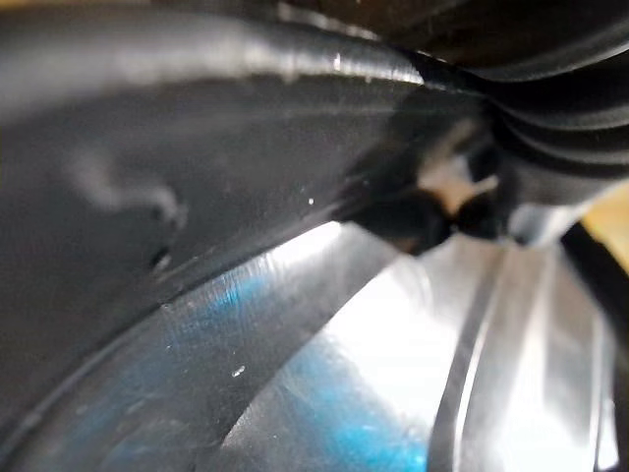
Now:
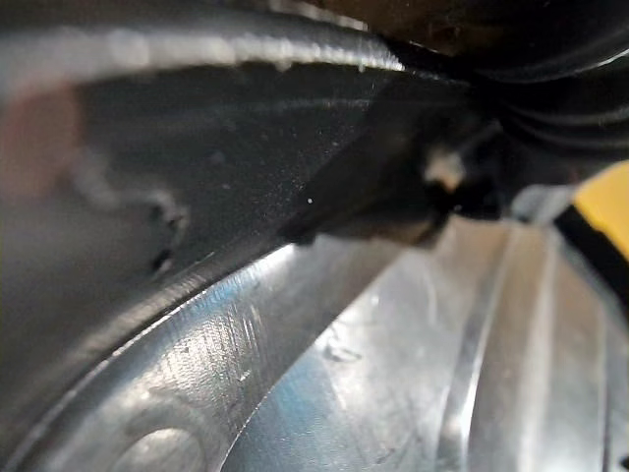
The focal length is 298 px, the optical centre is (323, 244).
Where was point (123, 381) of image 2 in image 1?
moved
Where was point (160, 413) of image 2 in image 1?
moved
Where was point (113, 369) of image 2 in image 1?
moved
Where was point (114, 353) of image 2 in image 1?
moved
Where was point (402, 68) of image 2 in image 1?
moved
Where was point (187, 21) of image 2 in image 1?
moved
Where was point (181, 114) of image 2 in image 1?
on the gripper
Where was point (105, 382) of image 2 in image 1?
moved
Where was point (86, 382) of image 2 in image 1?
moved
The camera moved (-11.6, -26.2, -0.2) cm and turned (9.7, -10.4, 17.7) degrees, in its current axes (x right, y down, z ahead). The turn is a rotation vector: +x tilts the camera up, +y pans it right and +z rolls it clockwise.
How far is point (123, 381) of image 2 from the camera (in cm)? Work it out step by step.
Match in image 1: it moved, so can't triangulate
Estimated depth: about 6.3 cm
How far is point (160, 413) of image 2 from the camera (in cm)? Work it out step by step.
Match in image 1: it moved, so can't triangulate
Estimated depth: about 6.5 cm
